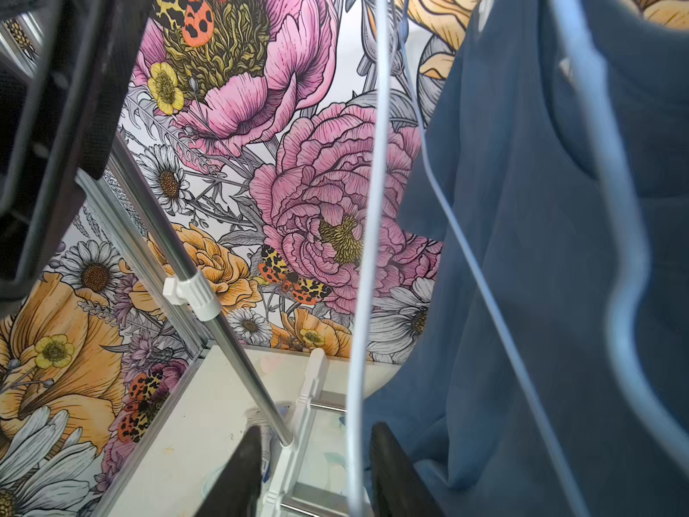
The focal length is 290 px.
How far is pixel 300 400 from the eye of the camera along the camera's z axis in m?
0.553

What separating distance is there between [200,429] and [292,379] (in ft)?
0.702

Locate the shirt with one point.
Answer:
(537, 268)

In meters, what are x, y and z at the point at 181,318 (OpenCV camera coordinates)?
(-0.427, 0.146, 0.709)

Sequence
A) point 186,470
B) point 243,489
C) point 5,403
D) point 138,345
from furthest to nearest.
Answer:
point 138,345
point 186,470
point 5,403
point 243,489

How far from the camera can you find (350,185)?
0.432m

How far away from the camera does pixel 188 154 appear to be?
0.458 meters

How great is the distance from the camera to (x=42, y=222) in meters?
0.062

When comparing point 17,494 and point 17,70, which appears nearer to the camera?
point 17,70

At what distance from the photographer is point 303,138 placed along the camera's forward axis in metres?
0.406

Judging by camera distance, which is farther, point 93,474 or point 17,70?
point 93,474

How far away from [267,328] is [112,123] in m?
0.620

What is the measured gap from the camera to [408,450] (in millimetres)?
470

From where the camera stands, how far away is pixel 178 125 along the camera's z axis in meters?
0.433

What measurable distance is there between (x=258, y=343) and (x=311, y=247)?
1.198ft

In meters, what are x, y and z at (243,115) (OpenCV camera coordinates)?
(-0.145, -0.188, 0.404)

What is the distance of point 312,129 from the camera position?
396 mm

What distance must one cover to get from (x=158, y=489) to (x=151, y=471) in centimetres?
4.1

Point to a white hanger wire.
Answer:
(361, 359)
